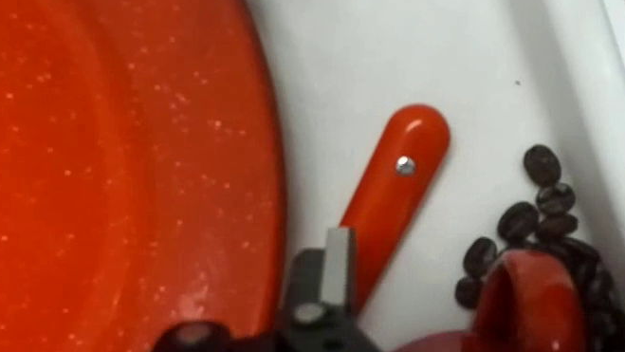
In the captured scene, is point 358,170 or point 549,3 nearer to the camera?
point 549,3

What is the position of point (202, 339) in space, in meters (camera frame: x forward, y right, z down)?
(0.111, -0.017, 0.026)

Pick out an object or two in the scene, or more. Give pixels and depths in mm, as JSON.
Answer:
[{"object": "red mug", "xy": [546, 347], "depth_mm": 124}]

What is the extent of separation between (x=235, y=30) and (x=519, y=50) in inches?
2.93

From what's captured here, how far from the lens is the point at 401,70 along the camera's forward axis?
18.8 centimetres

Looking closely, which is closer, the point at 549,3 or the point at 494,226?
the point at 549,3

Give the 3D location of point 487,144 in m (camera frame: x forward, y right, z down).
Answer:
(0.188, 0.048, -0.009)

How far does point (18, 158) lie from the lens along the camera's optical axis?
7.51 inches

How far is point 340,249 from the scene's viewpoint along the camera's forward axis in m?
0.15

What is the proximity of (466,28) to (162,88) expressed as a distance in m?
0.08

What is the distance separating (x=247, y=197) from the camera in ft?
0.57

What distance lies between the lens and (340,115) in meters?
0.19

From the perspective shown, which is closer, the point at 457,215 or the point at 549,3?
the point at 549,3

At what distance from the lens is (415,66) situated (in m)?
0.19

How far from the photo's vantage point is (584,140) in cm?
17.0

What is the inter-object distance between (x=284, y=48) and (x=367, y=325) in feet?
0.26

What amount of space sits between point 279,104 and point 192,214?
0.04 meters

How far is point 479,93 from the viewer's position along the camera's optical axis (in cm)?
18.7
